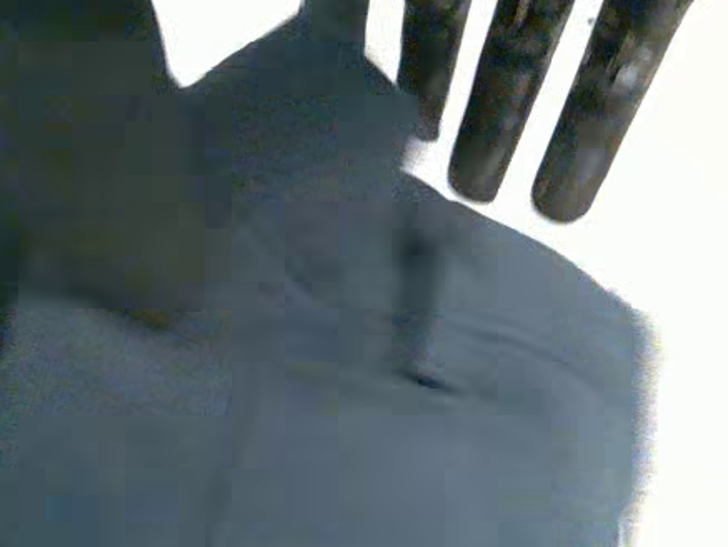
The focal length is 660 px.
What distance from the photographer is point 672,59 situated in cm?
75.4

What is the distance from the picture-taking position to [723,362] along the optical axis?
0.59m

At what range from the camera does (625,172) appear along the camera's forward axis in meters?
0.72

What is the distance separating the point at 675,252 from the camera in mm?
656

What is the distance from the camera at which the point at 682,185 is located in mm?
681

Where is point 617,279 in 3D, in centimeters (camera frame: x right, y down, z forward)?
(25.6, 0.6, 67.6)

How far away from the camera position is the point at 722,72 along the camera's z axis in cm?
71.3

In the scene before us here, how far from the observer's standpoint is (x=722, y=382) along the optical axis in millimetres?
582

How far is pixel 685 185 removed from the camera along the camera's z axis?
67.9 centimetres

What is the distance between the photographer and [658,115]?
73.3 centimetres
